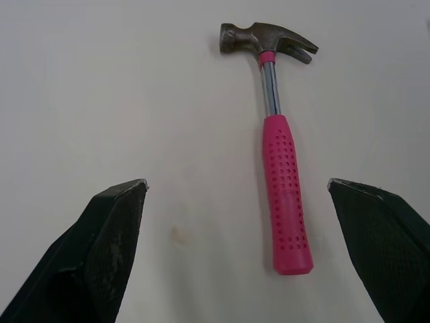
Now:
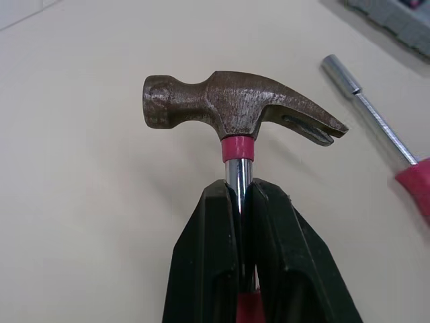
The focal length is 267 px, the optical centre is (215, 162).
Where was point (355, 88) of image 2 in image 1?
out of view
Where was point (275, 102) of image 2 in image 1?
moved
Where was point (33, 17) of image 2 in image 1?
out of view
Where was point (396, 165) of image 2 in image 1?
out of view
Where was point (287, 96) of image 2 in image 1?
moved
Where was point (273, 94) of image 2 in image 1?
moved
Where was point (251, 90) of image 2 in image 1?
moved
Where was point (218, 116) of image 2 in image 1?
moved
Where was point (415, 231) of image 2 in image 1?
out of view
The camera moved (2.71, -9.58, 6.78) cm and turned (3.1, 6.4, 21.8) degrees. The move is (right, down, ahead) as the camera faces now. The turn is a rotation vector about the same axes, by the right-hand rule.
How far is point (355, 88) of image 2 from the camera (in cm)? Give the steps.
Match in image 1: out of view, so can't triangulate
Estimated depth ≈ 17.2 cm
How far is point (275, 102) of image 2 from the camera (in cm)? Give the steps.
Match in image 1: it moved, so can't triangulate
Estimated depth ≈ 9.7 cm
